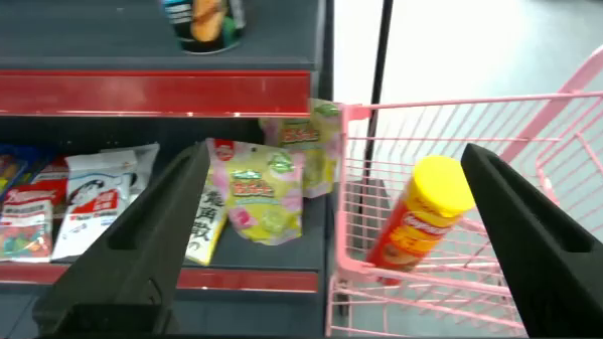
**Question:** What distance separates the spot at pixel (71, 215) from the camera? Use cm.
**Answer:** 66.3 centimetres

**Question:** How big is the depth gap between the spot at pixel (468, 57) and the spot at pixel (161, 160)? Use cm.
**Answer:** 115.4 centimetres

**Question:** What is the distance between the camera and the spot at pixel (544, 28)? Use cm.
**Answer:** 210.4 centimetres

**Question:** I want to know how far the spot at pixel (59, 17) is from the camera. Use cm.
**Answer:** 39.1 centimetres

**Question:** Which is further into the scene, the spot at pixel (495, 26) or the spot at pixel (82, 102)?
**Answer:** the spot at pixel (495, 26)

